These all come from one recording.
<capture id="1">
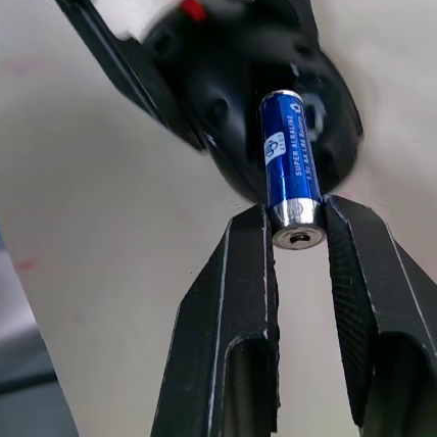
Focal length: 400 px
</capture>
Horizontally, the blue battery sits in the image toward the right.
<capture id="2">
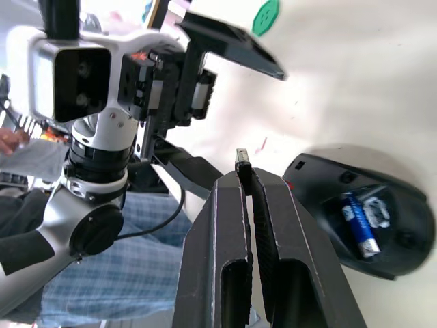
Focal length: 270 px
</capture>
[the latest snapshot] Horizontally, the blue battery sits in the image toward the right.
